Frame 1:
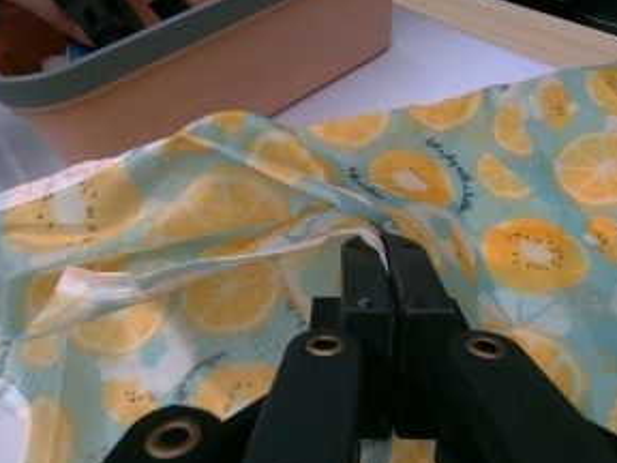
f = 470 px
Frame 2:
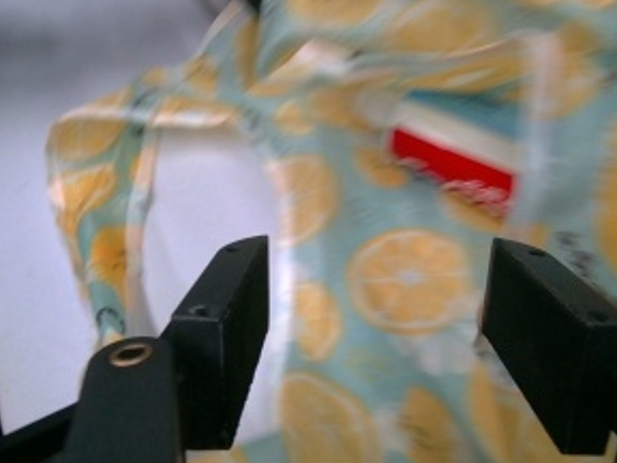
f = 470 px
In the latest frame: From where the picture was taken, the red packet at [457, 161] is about 21.1cm away.
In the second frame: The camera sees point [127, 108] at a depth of 25.8cm.
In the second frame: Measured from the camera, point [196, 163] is 24.1cm away.
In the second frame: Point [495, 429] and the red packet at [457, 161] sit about 11.5cm from each other.
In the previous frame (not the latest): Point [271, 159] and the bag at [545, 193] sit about 13.7cm from each other.
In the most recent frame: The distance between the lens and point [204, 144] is 24.7cm.
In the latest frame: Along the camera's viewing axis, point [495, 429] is 15.3cm out.
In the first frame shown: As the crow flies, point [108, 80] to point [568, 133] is 23.6cm.
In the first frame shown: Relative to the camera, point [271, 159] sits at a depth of 20.0cm.
